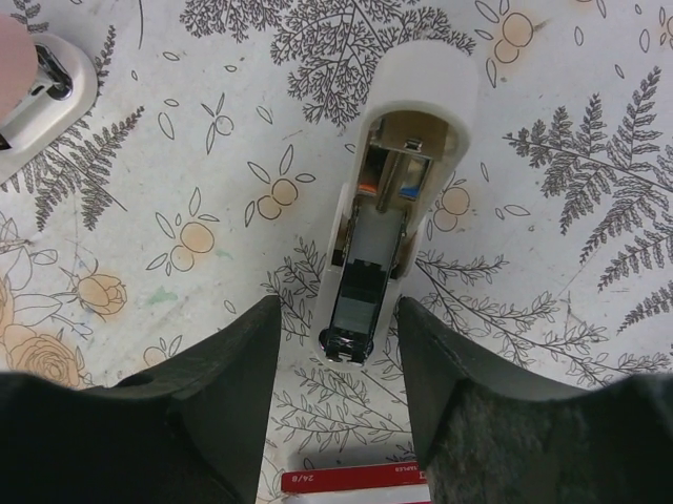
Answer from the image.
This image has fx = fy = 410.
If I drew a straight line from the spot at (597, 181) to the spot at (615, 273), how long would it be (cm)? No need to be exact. 3 centimeters
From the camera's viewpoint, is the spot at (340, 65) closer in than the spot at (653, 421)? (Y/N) N
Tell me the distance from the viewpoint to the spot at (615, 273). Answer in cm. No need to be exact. 15 centimeters
